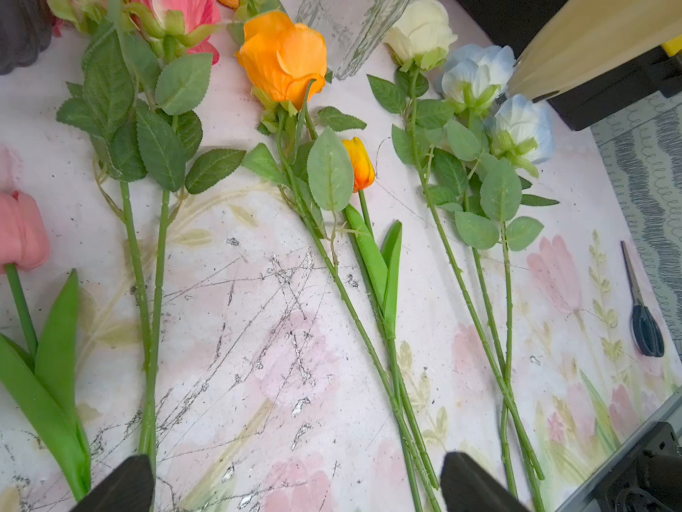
Question: How far apart sideways are the gripper tips and the pink rose stems located at x=148, y=326, and in what direction?
Answer: 97 millimeters to the left.

Question: Measured only along the gripper's pointing direction, how far away from the fingertips is the pink rose stems located at x=148, y=326?
Answer: About 120 millimeters.

